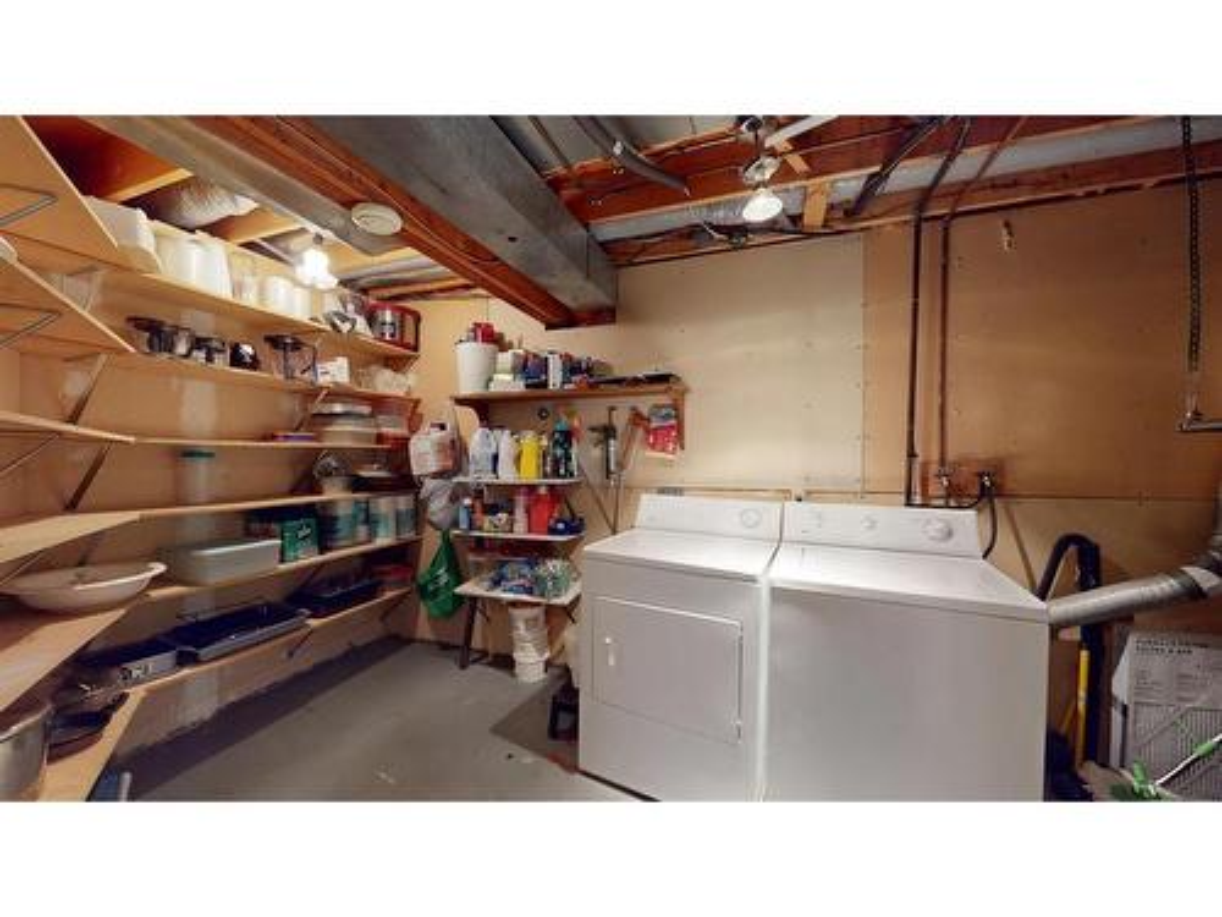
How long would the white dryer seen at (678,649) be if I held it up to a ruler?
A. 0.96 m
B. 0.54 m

A.

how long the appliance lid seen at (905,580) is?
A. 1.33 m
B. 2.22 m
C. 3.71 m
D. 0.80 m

D.

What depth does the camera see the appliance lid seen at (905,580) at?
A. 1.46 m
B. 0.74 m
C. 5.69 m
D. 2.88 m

A.

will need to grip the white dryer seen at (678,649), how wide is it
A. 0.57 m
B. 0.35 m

A.

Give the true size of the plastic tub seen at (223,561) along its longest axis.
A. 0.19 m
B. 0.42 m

B.

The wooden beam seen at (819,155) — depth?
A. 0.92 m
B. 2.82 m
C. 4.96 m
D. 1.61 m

D.

